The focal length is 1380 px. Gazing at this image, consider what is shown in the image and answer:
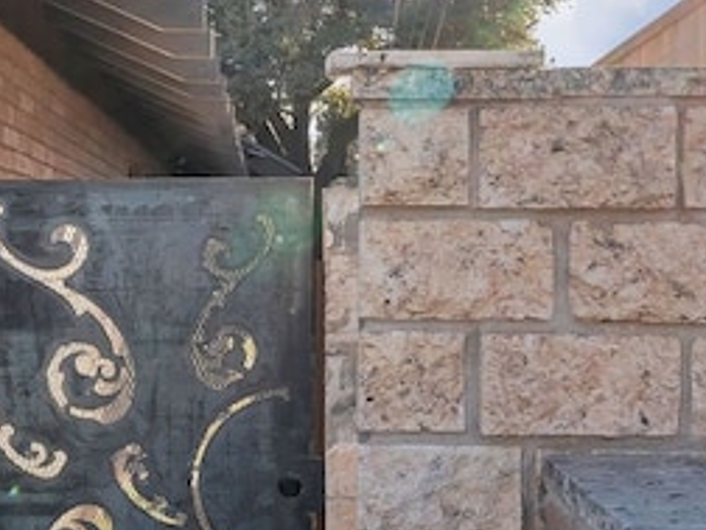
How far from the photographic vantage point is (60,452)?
411 cm

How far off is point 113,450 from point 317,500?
0.63 metres

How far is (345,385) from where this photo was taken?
159 inches

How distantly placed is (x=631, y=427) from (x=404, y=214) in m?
0.56

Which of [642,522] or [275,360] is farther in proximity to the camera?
[275,360]

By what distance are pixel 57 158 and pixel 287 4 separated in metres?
15.6

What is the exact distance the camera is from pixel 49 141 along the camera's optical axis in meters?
6.20

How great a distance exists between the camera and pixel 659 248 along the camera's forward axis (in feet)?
8.35

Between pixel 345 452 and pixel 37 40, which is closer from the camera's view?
pixel 345 452

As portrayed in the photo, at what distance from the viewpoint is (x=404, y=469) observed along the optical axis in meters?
2.53

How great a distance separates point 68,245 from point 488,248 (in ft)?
6.23

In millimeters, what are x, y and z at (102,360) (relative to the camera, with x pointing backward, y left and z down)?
(-4105, 754, 286)

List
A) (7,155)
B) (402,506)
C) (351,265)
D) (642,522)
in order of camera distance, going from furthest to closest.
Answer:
1. (7,155)
2. (351,265)
3. (402,506)
4. (642,522)

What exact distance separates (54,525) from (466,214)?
208cm

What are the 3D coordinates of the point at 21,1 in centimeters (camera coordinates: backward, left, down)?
(-520, 126, -100)

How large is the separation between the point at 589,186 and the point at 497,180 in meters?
0.16

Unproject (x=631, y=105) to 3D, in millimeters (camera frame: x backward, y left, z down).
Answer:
(-2551, -494, -284)

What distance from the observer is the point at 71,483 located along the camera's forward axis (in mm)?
4100

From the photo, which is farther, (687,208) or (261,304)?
(261,304)

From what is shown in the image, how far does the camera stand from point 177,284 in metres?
4.11

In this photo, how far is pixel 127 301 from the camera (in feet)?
13.5

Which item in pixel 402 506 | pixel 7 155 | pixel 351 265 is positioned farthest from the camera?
pixel 7 155

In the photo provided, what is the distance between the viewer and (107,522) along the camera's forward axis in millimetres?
4096
